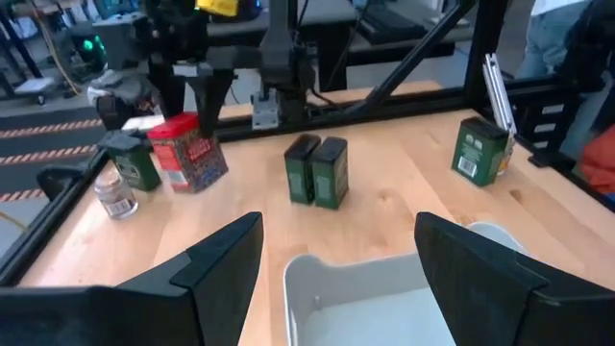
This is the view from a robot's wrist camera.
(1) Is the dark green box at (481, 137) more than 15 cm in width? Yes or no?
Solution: no
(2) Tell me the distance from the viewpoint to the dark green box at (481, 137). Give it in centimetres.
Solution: 40.3 cm
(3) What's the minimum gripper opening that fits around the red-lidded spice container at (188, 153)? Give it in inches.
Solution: 2.6 in
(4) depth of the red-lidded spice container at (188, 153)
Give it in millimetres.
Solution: 341 mm
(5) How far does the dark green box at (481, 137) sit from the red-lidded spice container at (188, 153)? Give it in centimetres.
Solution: 36.3 cm
